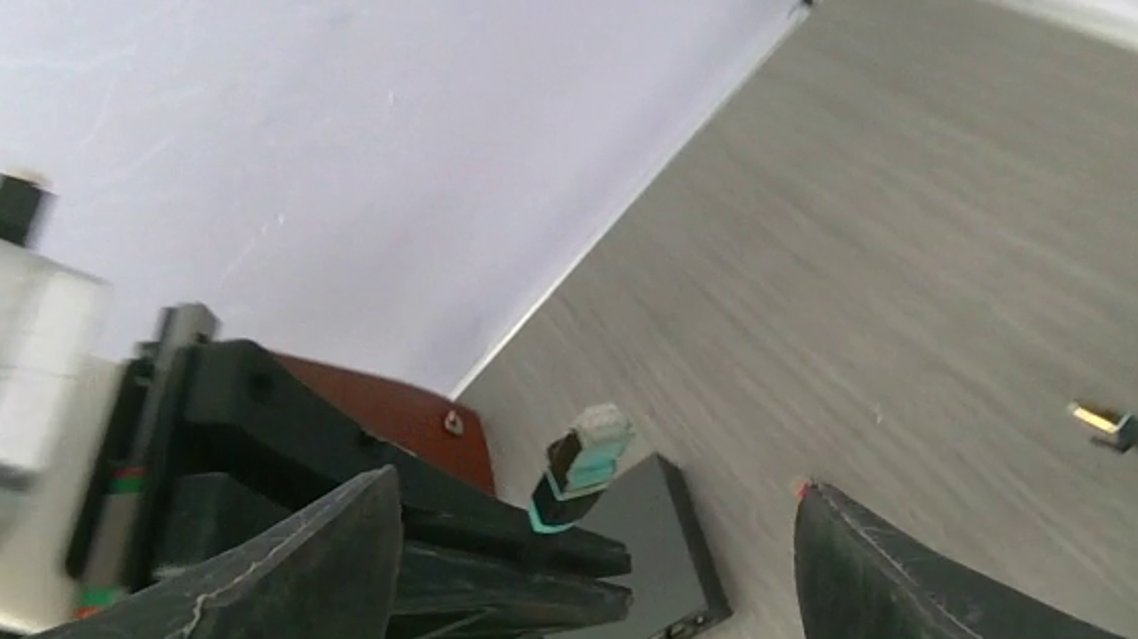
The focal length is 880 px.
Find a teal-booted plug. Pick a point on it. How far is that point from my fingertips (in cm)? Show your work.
Where the fingertips would meet: at (587, 493), depth: about 14.9 cm
Teal-booted plug: at (585, 456), depth: about 17.9 cm
Ahead = object depth - fingertip depth = 17.9 - 14.9 = 3.0 cm
Right of the fingertips: about -0.1 cm
Down from the fingertips: about -0.4 cm
Straight-line distance = sqrt(ahead^2 + right^2 + down^2) = sqrt(3.0^2 + (-0.1)^2 + (-0.4)^2) = 3.0 cm
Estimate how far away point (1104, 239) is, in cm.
41.8
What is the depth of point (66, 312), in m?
0.142
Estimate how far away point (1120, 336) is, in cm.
39.4
